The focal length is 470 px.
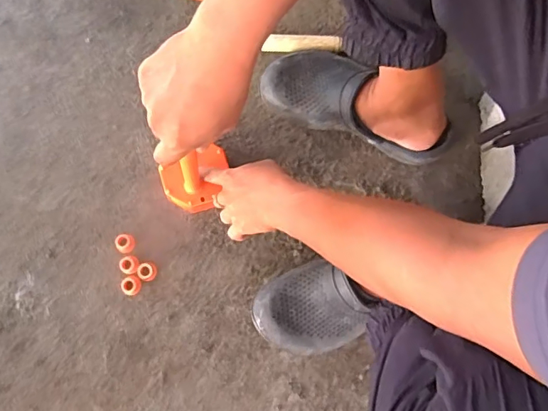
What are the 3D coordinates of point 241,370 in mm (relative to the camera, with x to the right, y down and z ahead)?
(-48, 234, 683)

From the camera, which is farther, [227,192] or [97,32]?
[97,32]

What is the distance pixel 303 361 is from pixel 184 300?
19.1 centimetres

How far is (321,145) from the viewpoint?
0.740 m

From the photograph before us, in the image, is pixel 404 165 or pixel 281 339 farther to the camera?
pixel 404 165

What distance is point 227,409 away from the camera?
674 mm

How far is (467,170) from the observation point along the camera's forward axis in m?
0.764

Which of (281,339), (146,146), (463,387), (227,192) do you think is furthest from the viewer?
(146,146)

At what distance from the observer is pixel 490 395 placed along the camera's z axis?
29.0 centimetres

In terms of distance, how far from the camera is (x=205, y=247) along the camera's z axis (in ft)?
2.314

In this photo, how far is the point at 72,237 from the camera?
0.694 meters

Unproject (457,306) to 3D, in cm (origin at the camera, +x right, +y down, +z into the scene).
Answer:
(10.7, 5.9, 29.4)

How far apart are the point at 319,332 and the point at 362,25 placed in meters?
0.391

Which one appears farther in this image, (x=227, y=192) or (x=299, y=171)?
(x=299, y=171)

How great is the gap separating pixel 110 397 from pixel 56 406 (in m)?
0.076

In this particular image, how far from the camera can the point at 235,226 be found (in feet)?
1.918

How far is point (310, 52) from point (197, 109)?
0.411 meters

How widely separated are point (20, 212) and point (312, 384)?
49.6cm

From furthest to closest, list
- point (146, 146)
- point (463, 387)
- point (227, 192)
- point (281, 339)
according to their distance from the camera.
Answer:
point (146, 146)
point (281, 339)
point (227, 192)
point (463, 387)

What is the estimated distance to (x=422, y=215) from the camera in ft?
1.219

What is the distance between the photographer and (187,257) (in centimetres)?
70.1

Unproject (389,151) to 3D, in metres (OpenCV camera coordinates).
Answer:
(0.170, -0.081, 0.723)

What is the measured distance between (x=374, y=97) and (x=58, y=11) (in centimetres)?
51.7
